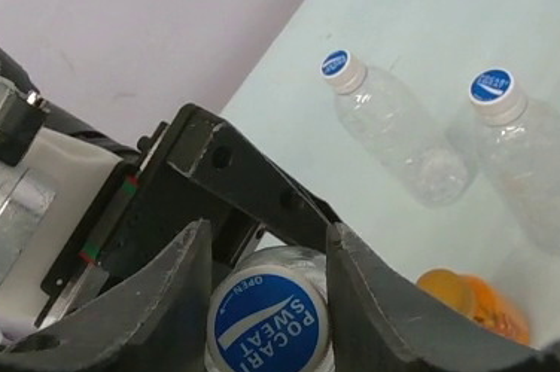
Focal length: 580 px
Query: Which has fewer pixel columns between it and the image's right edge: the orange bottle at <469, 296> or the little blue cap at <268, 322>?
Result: the orange bottle
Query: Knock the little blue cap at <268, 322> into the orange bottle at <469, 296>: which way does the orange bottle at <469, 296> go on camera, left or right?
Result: right
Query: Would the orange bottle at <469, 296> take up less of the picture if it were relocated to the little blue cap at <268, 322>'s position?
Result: no
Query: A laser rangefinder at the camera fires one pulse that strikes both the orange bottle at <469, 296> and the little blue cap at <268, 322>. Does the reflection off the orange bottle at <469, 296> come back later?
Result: yes
